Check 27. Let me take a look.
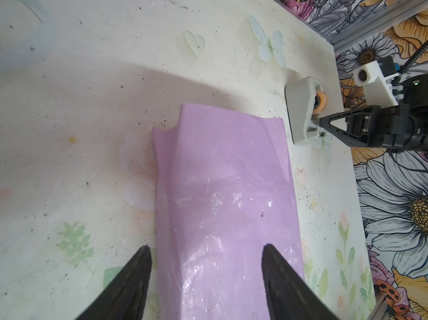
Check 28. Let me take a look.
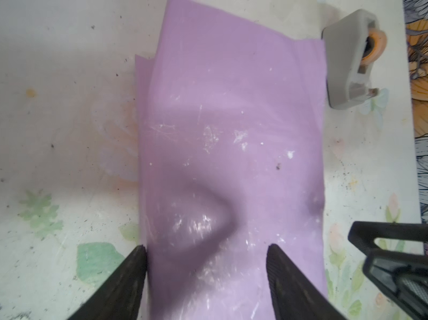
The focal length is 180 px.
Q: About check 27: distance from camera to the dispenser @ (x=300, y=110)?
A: The depth is 0.349 m.
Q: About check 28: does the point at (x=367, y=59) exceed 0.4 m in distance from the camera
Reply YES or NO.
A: NO
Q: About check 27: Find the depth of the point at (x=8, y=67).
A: Estimated at 0.137 m.
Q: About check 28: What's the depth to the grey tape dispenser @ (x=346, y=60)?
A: It's 0.257 m away.
